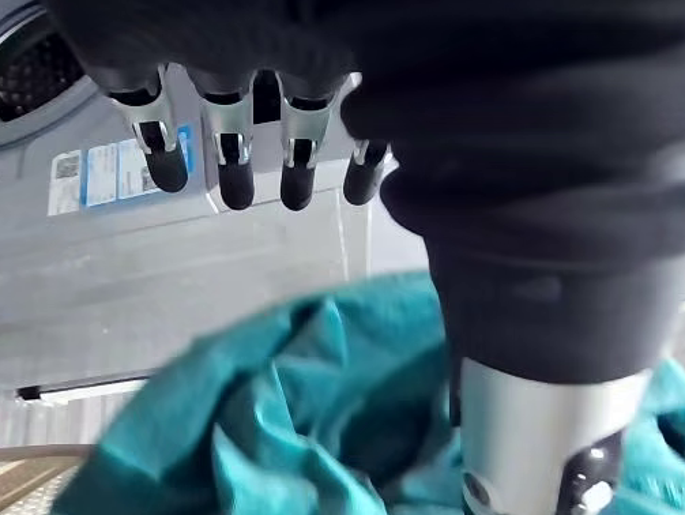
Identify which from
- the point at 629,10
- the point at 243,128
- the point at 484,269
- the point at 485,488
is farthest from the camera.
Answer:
the point at 243,128

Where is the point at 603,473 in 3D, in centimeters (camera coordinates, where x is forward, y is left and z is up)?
(7.7, -4.7, -3.9)

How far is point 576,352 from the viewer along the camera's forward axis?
68mm

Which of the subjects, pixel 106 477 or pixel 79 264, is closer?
pixel 106 477

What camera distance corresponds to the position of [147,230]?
296mm

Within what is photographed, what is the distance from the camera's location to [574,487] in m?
0.078

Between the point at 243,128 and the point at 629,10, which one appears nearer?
the point at 629,10

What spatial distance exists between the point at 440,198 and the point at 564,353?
1.27 inches

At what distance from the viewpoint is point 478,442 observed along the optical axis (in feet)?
0.271

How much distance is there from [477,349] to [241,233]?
265 millimetres

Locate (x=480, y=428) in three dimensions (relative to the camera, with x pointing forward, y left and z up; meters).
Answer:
(0.082, -0.027, -0.034)

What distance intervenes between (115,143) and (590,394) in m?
0.361

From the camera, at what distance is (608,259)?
0.059 metres

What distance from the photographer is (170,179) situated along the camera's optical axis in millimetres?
151

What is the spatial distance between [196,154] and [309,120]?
0.691 feet

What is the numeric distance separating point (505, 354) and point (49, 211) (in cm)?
35.5

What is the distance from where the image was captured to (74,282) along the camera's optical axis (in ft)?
1.111

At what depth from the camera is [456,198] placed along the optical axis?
2.47 inches

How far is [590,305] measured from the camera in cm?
6.3

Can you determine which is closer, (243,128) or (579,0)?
(579,0)

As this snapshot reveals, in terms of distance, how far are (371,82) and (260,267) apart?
31.6 centimetres

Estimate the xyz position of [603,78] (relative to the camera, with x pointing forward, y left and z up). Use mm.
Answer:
(48, -29, 20)

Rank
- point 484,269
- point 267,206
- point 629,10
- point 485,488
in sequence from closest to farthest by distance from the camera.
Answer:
point 629,10, point 484,269, point 485,488, point 267,206
